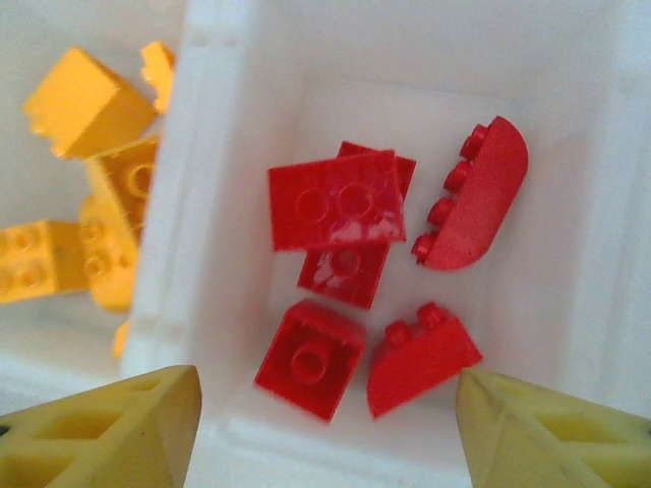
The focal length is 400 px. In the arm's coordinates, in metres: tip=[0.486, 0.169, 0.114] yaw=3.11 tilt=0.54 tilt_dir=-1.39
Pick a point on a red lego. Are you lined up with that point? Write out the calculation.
Red lego: at (315, 351)
Where the gripper would land: (346, 346)
Gap right in the image ≈ -0.010 m
Gap up in the image ≈ -0.002 m
Image right, in the arm's axes = (cos(yaw), sin(yaw)) = (cos(3.11), sin(3.11)) = (-1.000, 0.032)
Image up, in the arm's axes = (-sin(yaw), cos(yaw)) = (-0.032, -1.000)
Move = gap right × image right + gap up × image up = -0.010 × (-1.000, 0.032) + (-0.002) × (-0.032, -1.000) = (0.010, 0.002) m
Target = tip + move = (0.486, 0.169) + (0.010, 0.002) = (0.496, 0.171) m
Distance to move = √(0.010² + 0.002²) = 0.010 m
Lined up (within 0.02 m)? 0.010 < 0.02, so yes
